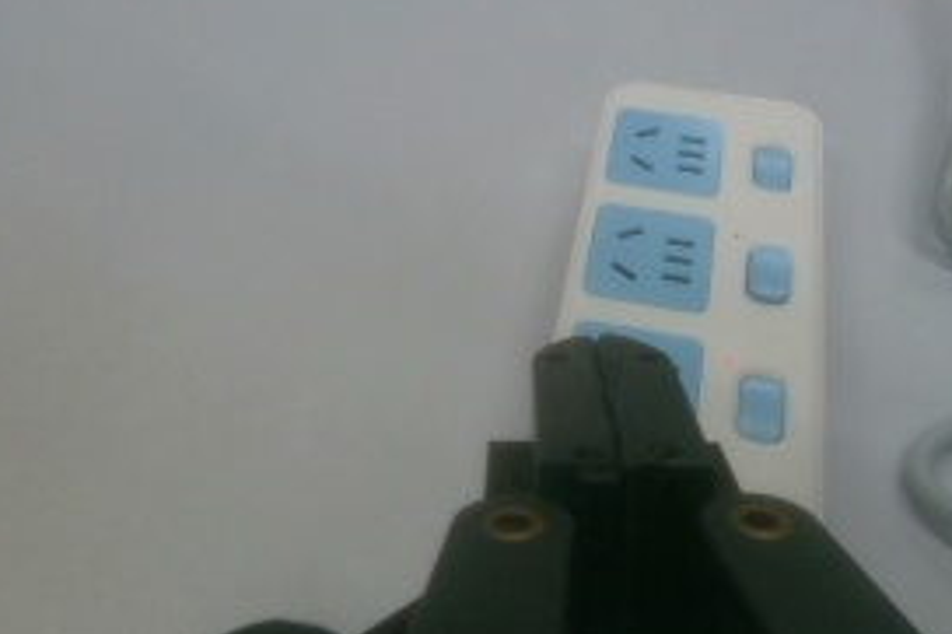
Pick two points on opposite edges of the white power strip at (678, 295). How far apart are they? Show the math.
Real span ≈ 7.0 cm
Edges: (566, 292), (821, 300)
Apparent span = sqrt((821 - 566)^2 + (300 - 292)^2) = 255 px
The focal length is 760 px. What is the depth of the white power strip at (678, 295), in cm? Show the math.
Depth = focal length * real span / apparent span = 760 * 7.0 / 255 = 20.9 cm
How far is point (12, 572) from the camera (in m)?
0.20
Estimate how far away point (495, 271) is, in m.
0.24
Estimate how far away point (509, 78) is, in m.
0.29
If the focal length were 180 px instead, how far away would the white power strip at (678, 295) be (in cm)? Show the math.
Depth = focal length * real span / apparent span = 180 * 7.0 / 255 = 4.9 cm
